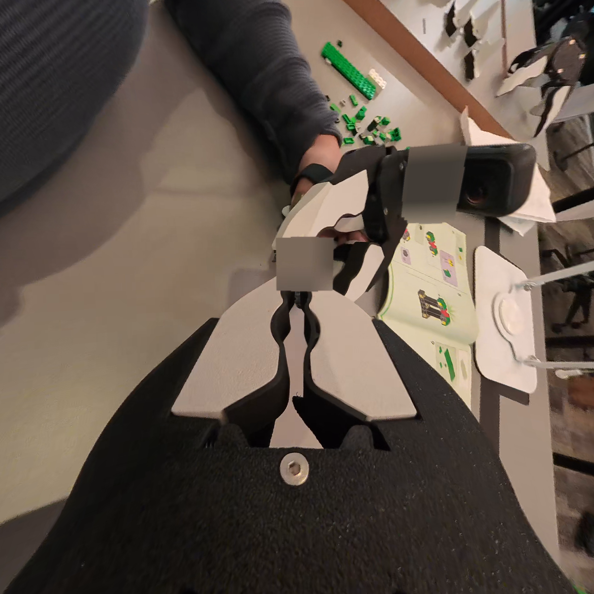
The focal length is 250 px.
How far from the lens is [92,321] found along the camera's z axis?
18.6 centimetres

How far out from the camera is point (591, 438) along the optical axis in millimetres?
1826

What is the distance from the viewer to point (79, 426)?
17.2 cm

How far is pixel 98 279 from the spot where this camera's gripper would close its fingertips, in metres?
0.16

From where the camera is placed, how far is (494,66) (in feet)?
1.84

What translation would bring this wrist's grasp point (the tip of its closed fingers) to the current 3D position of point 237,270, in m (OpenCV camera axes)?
(-0.058, -0.016, 0.099)

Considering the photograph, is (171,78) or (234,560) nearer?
(234,560)

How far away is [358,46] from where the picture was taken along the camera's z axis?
0.40 meters

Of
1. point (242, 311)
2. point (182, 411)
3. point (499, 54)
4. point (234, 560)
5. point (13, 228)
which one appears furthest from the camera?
point (499, 54)

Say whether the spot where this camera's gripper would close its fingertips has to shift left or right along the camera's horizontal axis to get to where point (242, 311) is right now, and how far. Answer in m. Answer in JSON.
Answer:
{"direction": "left", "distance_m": 0.022}

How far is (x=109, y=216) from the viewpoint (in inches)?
8.07

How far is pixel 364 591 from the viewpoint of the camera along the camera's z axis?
0.04 m

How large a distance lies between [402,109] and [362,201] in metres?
0.37

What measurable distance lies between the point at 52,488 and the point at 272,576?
0.697 ft

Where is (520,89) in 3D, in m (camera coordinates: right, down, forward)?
(0.542, -0.502, 0.604)

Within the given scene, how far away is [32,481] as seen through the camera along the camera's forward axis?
0.515ft

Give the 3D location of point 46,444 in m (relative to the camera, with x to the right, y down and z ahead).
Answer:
(-0.164, 0.097, 0.163)

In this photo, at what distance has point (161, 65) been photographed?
251mm

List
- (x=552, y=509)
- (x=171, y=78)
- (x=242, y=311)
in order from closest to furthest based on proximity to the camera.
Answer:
(x=242, y=311), (x=171, y=78), (x=552, y=509)

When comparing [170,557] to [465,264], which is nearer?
[170,557]

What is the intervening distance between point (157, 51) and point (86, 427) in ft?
1.14

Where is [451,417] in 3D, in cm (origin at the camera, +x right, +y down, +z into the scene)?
(3.9, 3.0, 6.3)

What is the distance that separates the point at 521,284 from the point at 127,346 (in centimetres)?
58.8

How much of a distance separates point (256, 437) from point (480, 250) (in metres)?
0.46

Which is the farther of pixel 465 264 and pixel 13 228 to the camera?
pixel 465 264

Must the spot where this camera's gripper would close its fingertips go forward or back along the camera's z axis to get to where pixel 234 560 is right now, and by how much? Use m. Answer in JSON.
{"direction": "back", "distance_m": 0.104}

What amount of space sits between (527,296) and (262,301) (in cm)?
57.0
